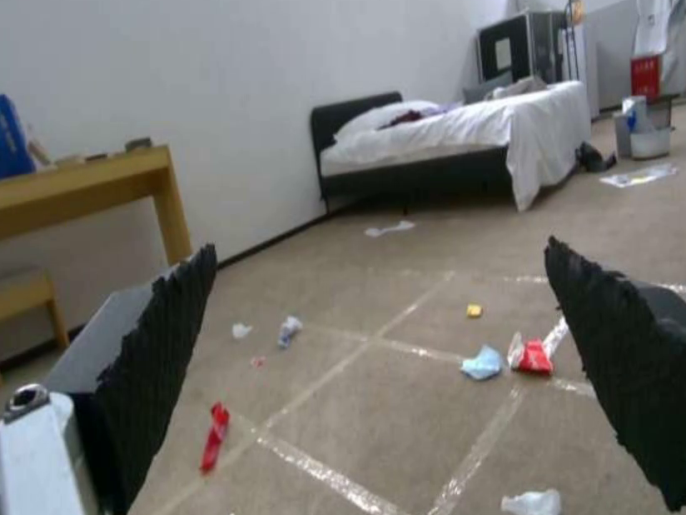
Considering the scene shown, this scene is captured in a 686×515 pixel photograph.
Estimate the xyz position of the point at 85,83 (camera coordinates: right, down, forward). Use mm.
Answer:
(-1658, -840, 2629)

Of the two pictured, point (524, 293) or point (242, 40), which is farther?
point (242, 40)

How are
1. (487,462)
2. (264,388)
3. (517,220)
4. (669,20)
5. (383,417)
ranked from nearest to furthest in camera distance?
1. (487,462)
2. (383,417)
3. (264,388)
4. (517,220)
5. (669,20)

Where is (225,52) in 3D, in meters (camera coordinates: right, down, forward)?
(-0.949, -1.245, 3.288)

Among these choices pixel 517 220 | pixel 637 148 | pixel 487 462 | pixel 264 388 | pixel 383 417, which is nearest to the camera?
pixel 487 462

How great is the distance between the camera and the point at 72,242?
8.526 feet

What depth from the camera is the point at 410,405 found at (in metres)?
1.148

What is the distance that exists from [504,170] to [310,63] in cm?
208.1

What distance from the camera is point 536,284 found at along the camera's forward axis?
5.294 feet

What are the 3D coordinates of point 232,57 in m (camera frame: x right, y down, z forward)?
(-0.902, -1.233, 3.338)

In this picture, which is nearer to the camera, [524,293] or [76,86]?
[524,293]

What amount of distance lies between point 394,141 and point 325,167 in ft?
2.762

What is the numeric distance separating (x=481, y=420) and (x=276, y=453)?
21.80 inches

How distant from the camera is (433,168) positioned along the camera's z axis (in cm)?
305.2

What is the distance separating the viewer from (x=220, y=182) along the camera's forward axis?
10.667ft

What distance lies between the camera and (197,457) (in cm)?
119.2

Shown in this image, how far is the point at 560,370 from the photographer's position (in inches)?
43.40

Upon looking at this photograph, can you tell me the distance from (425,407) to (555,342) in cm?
45.0

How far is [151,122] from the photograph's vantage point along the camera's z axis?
2901mm

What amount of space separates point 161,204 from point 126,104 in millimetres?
579

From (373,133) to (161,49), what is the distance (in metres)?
1.707

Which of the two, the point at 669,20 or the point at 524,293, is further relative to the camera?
the point at 669,20

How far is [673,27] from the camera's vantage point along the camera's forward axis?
12.584 feet
